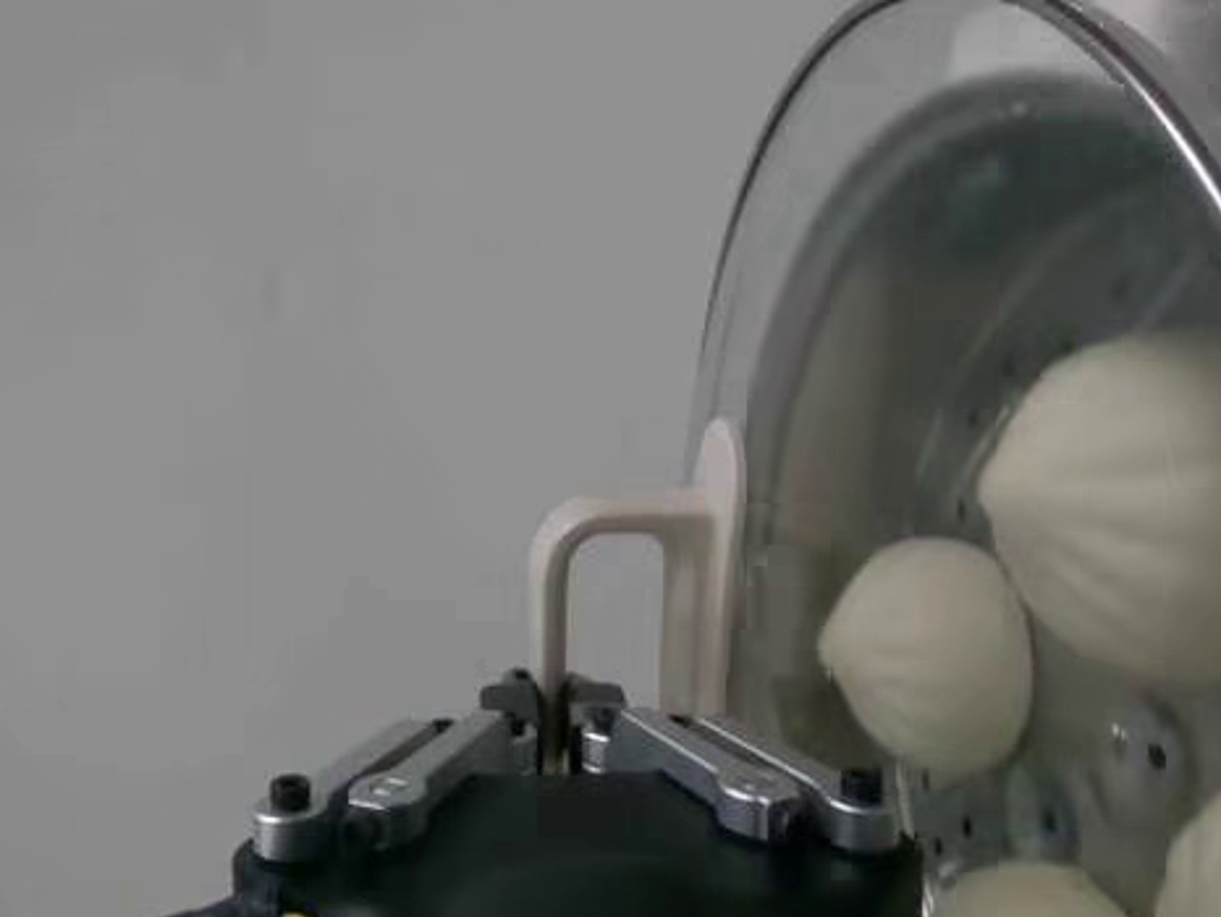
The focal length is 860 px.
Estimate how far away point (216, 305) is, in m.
0.509
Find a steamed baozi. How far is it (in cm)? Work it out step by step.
Position in the image: (923, 635)
Opposite edges: (875, 557), (1000, 760)
Apparent size = sqrt((1000 - 875)^2 + (760 - 557)^2) = 238 px
Actual size: about 7.2 cm
Distance = focal length * actual size / apparent size = 860 * 7.2 / 238 = 26.0 cm
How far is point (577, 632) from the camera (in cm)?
53.2
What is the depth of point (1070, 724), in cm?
24.4
